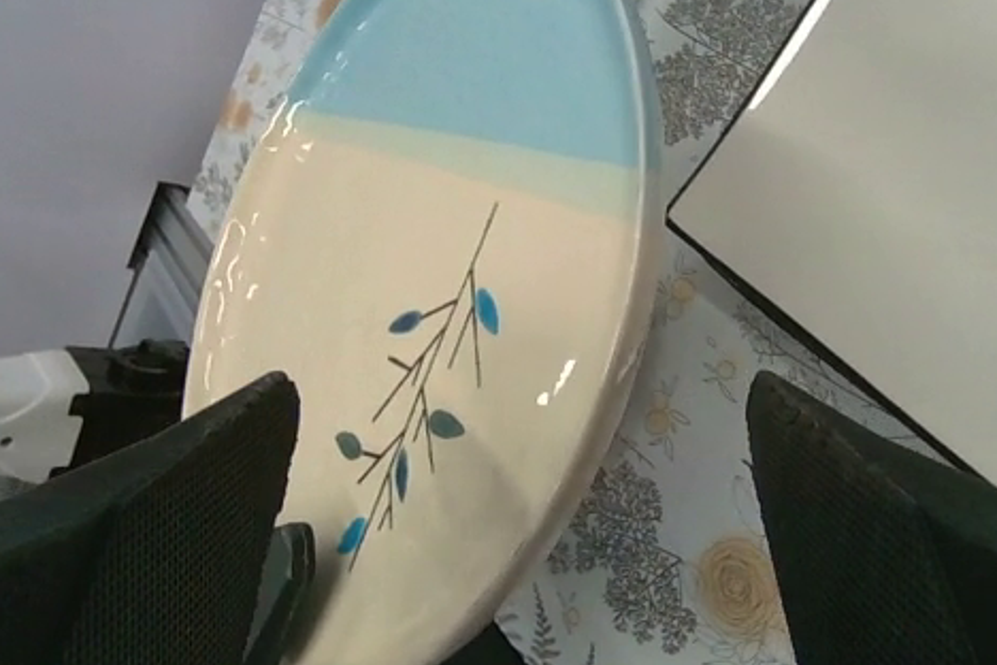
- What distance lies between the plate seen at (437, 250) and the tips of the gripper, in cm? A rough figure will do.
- The fingertips are 6 centimeters from the plate seen at (437, 250).
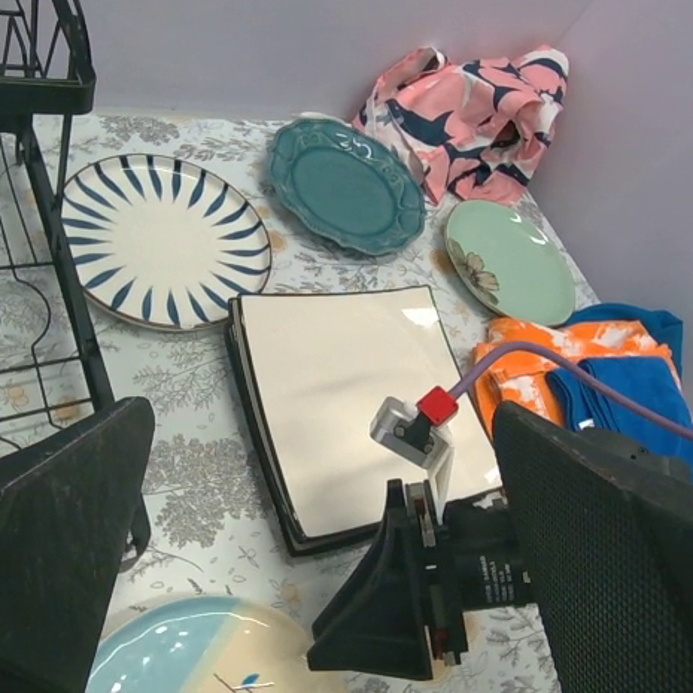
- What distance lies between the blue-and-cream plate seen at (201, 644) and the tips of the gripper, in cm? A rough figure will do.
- The fingertips are 31 centimeters from the blue-and-cream plate seen at (201, 644).
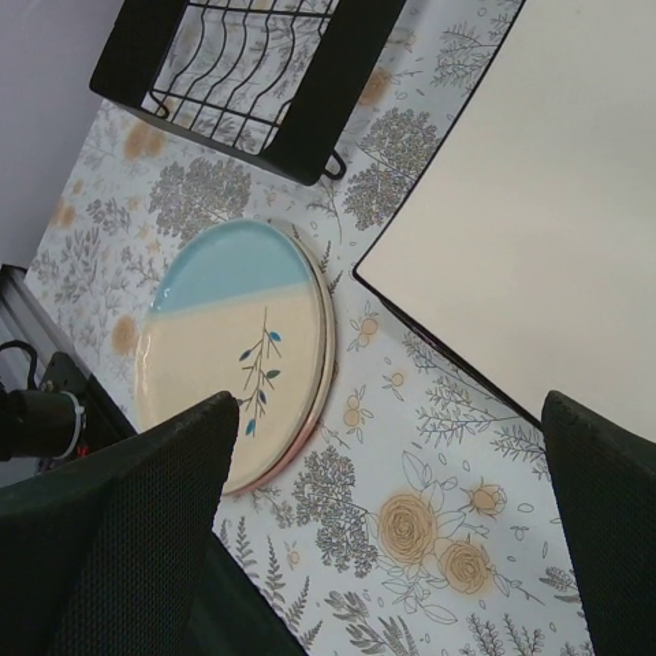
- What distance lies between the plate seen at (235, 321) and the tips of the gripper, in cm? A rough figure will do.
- The fingertips are 28 centimeters from the plate seen at (235, 321).
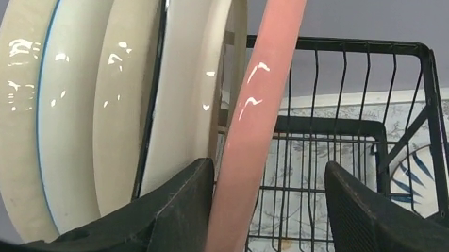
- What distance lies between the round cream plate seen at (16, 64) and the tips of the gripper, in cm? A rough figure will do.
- The fingertips are 10 centimeters from the round cream plate seen at (16, 64).
